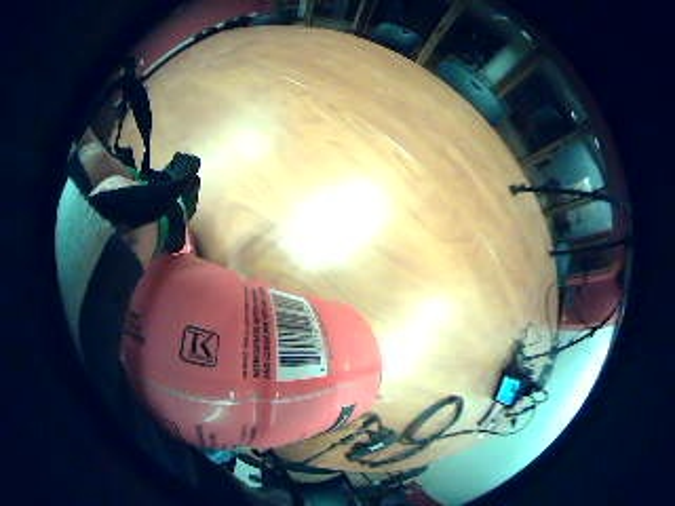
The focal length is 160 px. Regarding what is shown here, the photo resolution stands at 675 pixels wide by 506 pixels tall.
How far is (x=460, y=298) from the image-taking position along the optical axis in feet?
0.766

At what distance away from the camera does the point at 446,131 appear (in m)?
0.297

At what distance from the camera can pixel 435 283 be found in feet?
0.742

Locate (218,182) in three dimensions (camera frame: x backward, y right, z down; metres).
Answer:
(-0.180, -0.176, -0.087)

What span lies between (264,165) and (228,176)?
0.055 m

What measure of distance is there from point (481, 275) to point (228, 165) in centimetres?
48.8

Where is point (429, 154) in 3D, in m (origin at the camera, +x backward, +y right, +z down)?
(-0.265, 0.172, -0.177)

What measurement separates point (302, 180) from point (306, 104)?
165 mm

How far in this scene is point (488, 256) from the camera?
0.264 meters

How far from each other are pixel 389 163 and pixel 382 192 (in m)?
0.060

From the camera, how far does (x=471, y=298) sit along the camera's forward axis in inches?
9.41

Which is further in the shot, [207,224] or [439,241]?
[439,241]

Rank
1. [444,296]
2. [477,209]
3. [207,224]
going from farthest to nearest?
[477,209] > [444,296] > [207,224]

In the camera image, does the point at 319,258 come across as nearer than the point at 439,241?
Yes

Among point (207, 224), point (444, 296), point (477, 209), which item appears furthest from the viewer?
point (477, 209)

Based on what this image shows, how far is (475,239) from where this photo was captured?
260 mm

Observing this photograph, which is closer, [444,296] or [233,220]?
[233,220]

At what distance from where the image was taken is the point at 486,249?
26.4 centimetres

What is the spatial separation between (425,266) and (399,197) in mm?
114

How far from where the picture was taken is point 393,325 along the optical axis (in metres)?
0.203

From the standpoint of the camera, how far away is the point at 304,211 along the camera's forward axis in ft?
0.655

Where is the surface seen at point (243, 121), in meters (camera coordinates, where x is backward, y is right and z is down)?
(-0.199, -0.170, -0.211)

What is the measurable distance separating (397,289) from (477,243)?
21.3 cm
